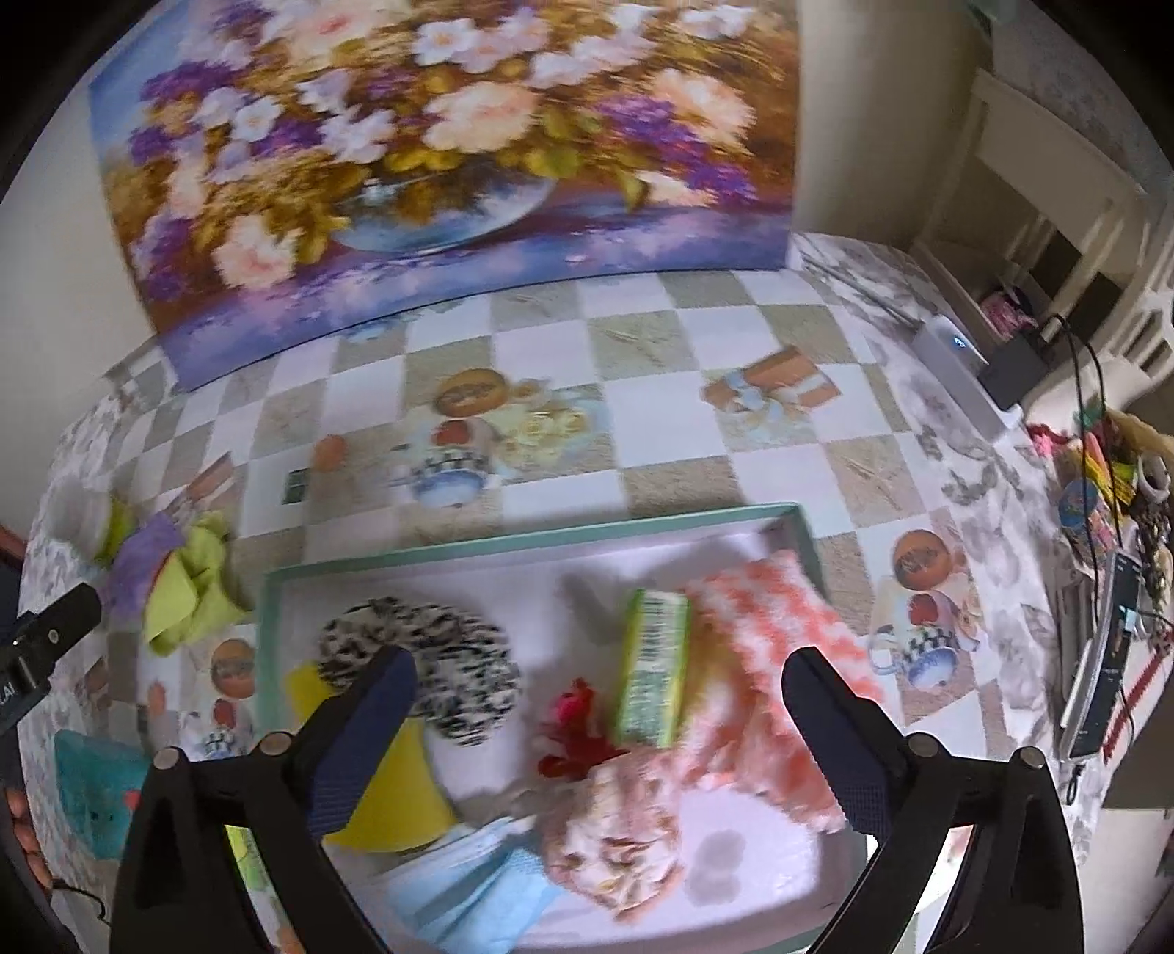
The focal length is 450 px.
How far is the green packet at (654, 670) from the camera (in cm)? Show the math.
True size ≈ 2.5 cm
Edges: (621, 666), (685, 675)
Size in pixels = sqrt((685 - 621)^2 + (675 - 666)^2) = 65 px
Depth = focal length * true size / size in pixels = 450 * 2.5 / 65 = 17.3 cm
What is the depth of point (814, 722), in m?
0.084
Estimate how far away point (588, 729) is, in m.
0.177
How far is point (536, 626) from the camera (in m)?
0.219
